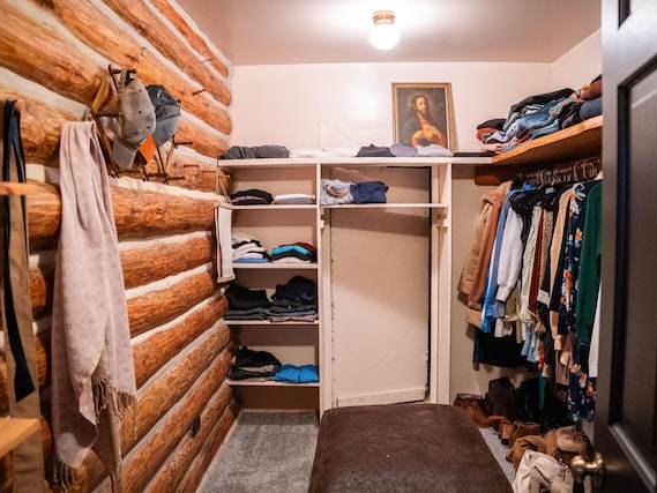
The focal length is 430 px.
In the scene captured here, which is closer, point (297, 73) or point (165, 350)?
point (165, 350)

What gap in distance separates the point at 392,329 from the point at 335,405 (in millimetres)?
713

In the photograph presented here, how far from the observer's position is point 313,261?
3073 mm

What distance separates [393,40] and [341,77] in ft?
2.94

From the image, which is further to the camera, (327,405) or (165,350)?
(327,405)

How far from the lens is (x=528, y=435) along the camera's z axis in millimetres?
2593

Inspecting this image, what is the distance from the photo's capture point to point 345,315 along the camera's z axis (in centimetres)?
329

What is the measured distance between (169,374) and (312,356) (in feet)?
4.64

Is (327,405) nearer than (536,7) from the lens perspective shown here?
No

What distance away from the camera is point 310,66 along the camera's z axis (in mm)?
3247

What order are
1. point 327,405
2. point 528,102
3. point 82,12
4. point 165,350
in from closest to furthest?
point 82,12
point 165,350
point 528,102
point 327,405

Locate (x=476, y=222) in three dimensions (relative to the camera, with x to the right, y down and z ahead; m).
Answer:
(1.13, -0.18, 3.25)

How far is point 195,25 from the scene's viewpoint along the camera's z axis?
101 inches

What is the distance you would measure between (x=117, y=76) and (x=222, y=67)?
1.51 metres

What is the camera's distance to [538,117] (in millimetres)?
2427

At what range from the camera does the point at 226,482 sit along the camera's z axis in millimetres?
2494

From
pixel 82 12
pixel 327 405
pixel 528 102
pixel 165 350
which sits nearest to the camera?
pixel 82 12

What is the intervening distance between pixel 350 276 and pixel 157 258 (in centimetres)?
162

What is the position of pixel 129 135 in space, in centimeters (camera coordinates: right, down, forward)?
(-69, -39, 153)

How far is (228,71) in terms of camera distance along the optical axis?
10.4 ft

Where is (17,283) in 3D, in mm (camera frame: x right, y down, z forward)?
(-731, 87, 1036)

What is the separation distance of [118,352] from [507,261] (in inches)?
85.1

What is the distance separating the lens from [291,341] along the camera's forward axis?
3.32m
